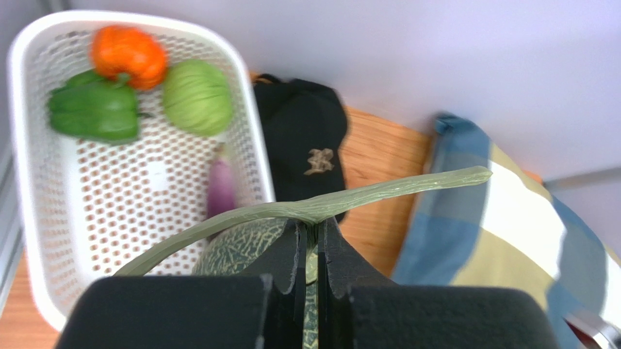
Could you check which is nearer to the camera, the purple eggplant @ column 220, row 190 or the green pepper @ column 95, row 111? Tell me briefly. Looks like the green pepper.
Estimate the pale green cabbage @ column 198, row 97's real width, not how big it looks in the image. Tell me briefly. Maybe 84 millimeters.
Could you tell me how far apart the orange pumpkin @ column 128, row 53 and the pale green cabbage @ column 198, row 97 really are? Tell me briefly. Around 84 millimeters.
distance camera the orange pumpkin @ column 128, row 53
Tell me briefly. Somewhere near 343 millimeters.
